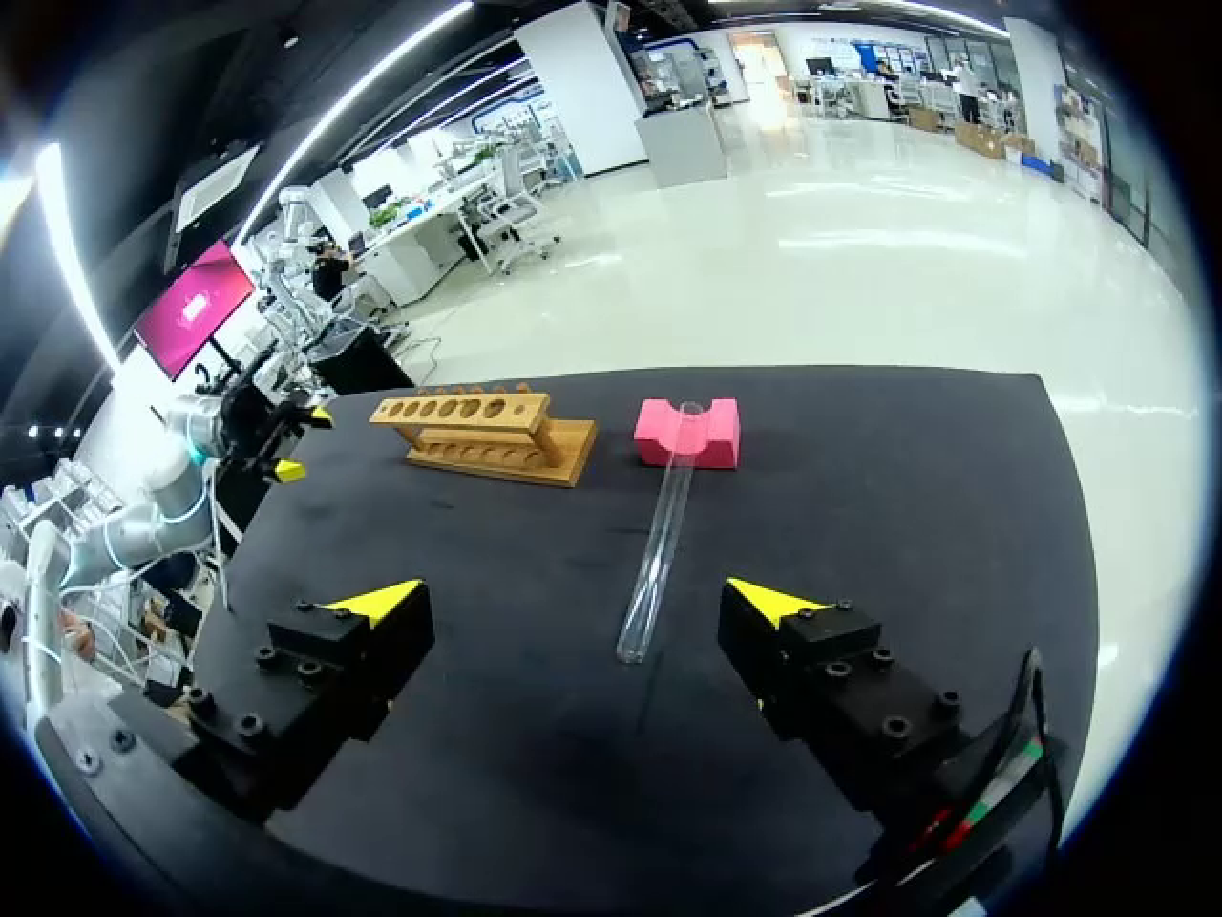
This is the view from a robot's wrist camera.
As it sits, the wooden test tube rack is 3 inches tall.
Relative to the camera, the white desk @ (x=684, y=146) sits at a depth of 110 inches.
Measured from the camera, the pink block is 11 inches away.
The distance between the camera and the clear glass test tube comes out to 10 inches.
